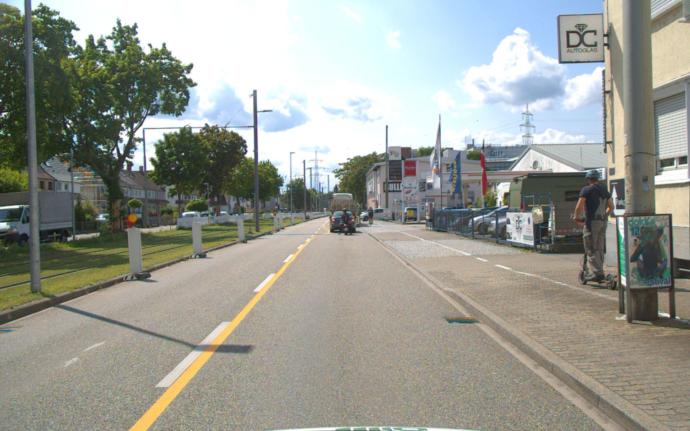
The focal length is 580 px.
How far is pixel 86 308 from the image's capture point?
994cm

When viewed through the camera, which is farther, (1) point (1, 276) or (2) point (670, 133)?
(1) point (1, 276)

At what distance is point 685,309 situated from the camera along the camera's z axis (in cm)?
760

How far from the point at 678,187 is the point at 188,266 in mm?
12718

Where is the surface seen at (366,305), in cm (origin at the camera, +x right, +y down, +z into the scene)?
(26, 148, 962)

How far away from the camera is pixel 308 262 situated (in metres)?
17.0

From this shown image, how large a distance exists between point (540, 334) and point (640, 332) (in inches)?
42.9

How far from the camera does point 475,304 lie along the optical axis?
9.17 metres

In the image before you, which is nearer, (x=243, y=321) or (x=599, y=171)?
(x=243, y=321)

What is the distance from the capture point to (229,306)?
9.29m

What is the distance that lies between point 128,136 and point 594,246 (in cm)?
3449

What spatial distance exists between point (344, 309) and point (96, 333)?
3.51 meters

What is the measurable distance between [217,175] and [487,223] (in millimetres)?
52100

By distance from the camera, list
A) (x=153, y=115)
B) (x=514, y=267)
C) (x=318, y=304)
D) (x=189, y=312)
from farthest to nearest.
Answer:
(x=153, y=115) → (x=514, y=267) → (x=318, y=304) → (x=189, y=312)

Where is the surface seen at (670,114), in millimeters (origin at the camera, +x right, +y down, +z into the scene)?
(6129, -1777, 11107)

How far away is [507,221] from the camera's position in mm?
21835

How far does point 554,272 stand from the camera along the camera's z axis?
1254 cm

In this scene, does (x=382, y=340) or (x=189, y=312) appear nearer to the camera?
(x=382, y=340)

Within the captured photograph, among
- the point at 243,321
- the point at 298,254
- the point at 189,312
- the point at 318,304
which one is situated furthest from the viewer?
the point at 298,254

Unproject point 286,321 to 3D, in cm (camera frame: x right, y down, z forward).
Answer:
(-90, 146, 814)

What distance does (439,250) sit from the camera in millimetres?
20391

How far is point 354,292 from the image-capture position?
10.9 m

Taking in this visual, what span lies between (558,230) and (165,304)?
12.7m
